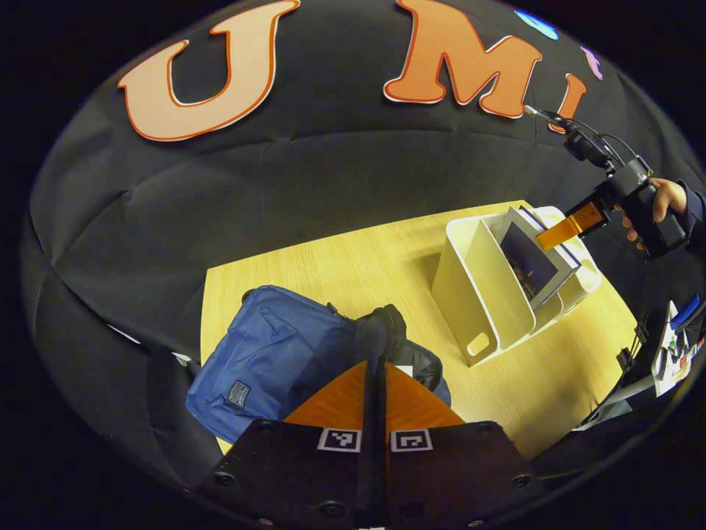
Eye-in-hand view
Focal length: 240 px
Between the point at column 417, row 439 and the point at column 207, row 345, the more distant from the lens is the point at column 207, row 345.
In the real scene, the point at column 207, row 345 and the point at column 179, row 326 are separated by 27.8 cm, point to point.
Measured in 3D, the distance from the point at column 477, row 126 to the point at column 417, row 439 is 58.8 cm.
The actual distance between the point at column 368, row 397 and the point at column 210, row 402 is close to 32.3 cm.
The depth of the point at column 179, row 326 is 57.5 cm.
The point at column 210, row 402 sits 25.3 cm from the camera.
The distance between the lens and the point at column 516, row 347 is 38.3 cm.
